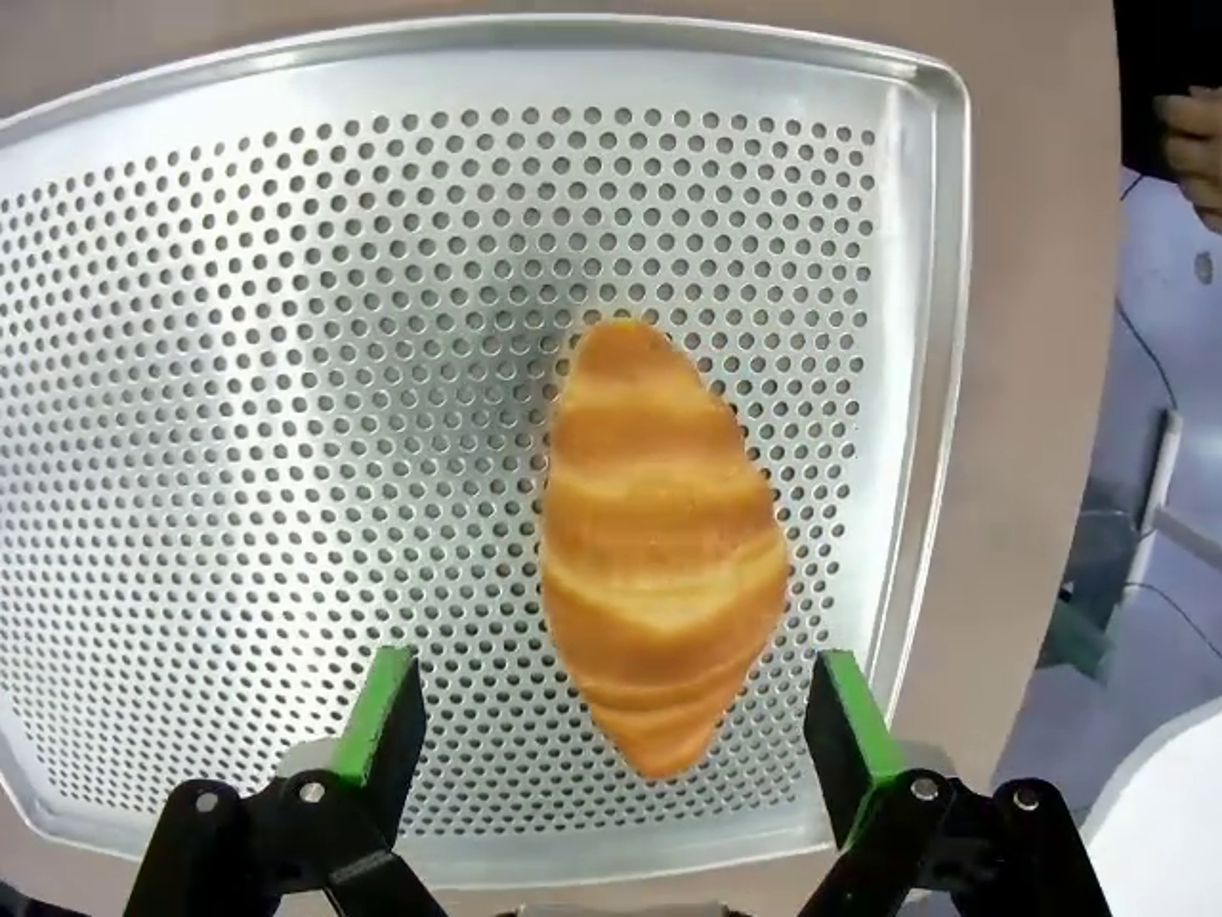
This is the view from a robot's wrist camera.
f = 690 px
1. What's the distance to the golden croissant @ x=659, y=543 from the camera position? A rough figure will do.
around 16 cm
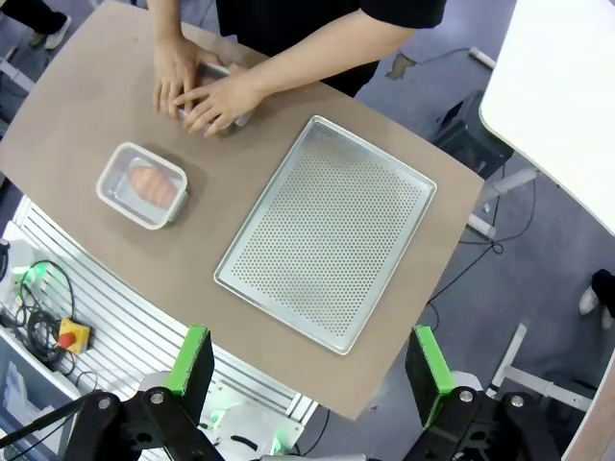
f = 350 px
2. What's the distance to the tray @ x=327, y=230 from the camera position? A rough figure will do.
around 69 cm
